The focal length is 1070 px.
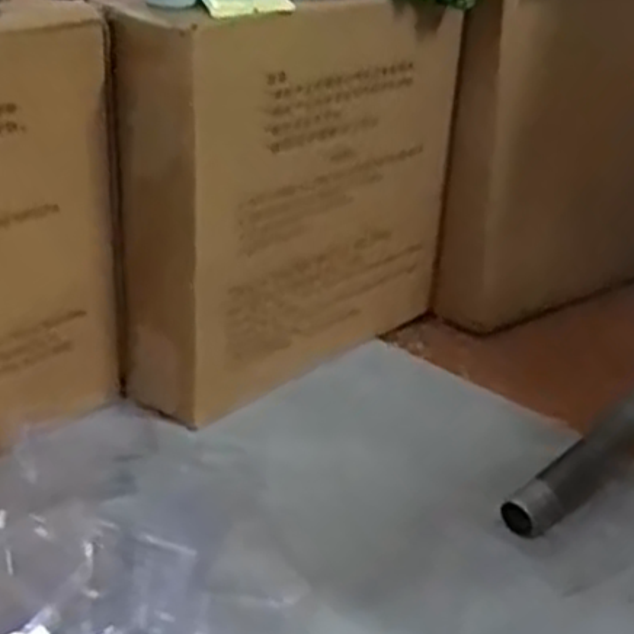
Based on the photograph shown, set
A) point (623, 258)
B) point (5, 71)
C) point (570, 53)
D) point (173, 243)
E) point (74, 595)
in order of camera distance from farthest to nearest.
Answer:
point (623, 258)
point (570, 53)
point (173, 243)
point (5, 71)
point (74, 595)

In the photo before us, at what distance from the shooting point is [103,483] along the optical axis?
2.053 feet

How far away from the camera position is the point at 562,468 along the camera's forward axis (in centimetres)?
66.1

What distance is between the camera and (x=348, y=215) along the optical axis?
2.585ft

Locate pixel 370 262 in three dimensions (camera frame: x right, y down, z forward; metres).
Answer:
(0.041, -0.043, 0.830)

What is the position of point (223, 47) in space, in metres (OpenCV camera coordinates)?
(-0.057, -0.164, 0.640)

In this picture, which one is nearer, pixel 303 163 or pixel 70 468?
pixel 70 468

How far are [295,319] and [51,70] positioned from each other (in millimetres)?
249

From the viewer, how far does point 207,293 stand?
0.699 m

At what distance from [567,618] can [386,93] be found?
0.381m

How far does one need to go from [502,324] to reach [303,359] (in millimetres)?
223

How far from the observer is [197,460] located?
0.647m

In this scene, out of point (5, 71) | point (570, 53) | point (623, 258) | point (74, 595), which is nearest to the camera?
point (74, 595)

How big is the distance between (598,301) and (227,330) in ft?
1.369

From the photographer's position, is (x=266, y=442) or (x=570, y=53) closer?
(x=266, y=442)

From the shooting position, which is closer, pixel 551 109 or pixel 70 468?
pixel 70 468

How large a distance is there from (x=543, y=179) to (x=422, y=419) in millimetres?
250

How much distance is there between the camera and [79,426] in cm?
69.2

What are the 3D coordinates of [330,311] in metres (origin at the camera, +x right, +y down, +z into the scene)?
(0.010, -0.004, 0.806)

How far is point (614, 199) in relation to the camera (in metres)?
0.969

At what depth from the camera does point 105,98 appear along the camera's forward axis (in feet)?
2.161

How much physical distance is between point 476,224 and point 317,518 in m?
0.315

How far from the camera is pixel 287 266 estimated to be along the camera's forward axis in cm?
74.6
